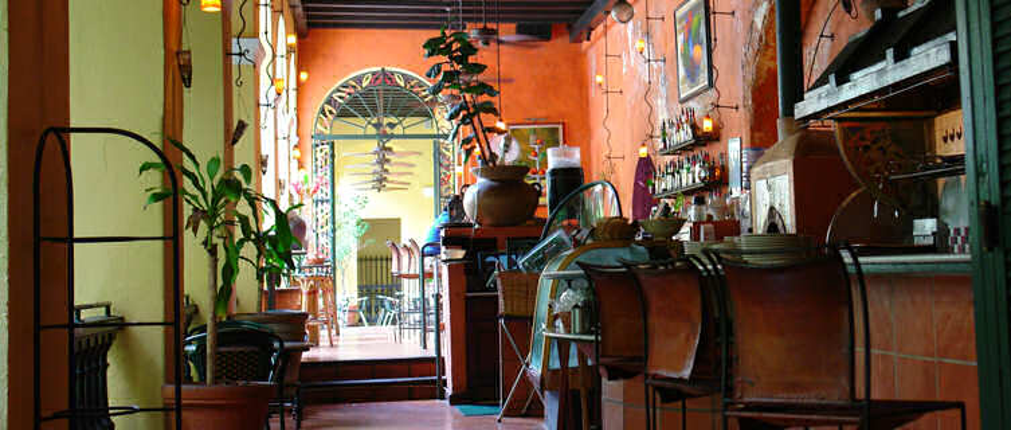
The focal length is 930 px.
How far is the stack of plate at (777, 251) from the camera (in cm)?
299.2
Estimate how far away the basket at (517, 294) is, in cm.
523.4
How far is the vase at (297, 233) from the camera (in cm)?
864.1
